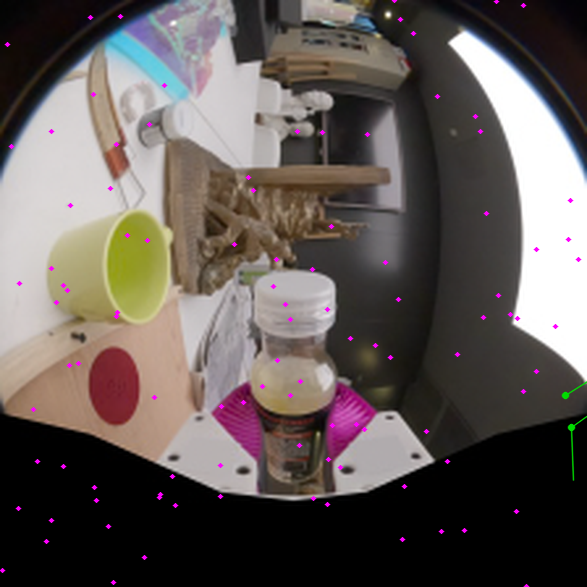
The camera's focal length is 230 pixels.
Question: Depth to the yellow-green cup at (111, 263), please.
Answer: 0.15 meters

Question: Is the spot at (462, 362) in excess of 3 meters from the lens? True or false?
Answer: false

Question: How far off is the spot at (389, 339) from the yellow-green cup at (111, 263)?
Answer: 2.92 meters

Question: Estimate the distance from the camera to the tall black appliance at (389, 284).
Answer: 2.48 meters

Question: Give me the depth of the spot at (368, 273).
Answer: 2.45 meters

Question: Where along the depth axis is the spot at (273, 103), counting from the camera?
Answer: 1.19 meters

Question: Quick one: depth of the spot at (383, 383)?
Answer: 2.86 meters

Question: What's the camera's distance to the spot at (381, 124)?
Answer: 1.91 meters

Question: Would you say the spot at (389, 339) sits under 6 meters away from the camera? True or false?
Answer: true

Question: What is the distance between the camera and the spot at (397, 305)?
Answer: 2.54 meters

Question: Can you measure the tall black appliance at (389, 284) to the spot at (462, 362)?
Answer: 1.28 meters

